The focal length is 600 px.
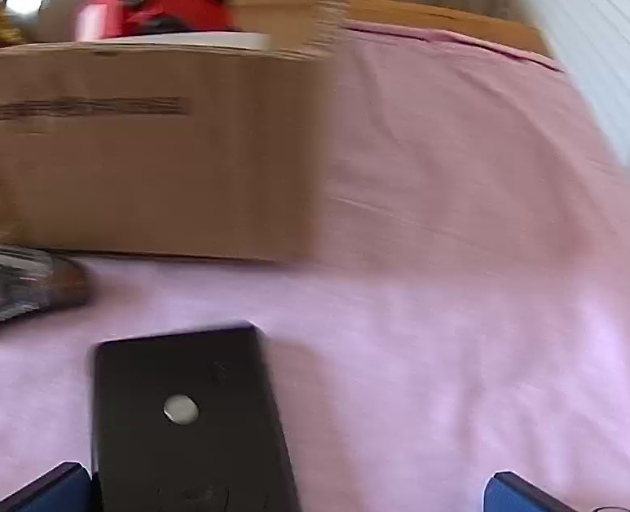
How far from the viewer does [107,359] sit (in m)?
0.159

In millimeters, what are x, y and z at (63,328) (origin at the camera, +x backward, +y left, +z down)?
(-176, 78, 21)

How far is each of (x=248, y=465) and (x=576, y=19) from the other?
2.857ft

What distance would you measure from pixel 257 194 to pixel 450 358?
7.4 centimetres

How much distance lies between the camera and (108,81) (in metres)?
0.147

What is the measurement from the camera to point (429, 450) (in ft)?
0.506

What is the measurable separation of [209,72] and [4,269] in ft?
0.308

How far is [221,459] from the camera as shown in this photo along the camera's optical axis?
0.459 feet

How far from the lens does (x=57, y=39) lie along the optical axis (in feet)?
0.909

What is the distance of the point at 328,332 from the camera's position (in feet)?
0.592

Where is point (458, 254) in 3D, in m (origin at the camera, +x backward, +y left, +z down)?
(-0.208, -0.050, -0.001)

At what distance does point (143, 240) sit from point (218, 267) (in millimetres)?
26

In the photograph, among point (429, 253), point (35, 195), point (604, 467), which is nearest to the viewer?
point (604, 467)

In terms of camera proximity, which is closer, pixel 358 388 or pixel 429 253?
pixel 358 388

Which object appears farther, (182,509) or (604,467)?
(604,467)

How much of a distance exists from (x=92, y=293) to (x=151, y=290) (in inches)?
0.76

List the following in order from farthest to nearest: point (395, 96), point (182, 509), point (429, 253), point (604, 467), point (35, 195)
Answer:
point (395, 96) → point (429, 253) → point (35, 195) → point (604, 467) → point (182, 509)

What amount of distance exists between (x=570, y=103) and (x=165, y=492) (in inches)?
11.16

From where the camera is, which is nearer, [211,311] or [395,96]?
[211,311]

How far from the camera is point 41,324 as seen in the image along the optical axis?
0.176m

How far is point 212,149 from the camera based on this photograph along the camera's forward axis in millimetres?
161

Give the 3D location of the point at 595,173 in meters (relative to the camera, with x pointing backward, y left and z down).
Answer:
(-0.256, -0.128, -0.041)

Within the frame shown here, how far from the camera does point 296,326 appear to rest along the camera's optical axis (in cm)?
18.1
